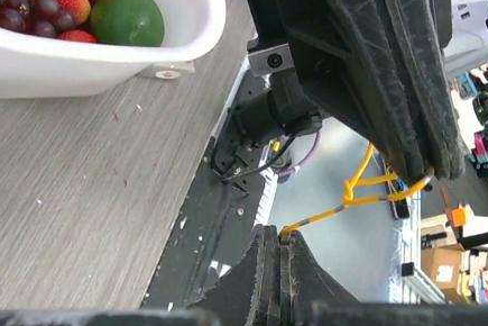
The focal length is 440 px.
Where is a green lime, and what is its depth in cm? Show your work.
Pixel: (126, 16)
Edge pixels: (90, 16), (162, 16)
Span in the image = 162 - 90 = 72 px
Physical span ≈ 6.3 cm
Depth = focal length · physical span / span in the image = 440 · 6.3 / 72 = 38.5 cm
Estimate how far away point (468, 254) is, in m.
2.537
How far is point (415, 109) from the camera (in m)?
0.113
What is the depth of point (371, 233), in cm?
83.6
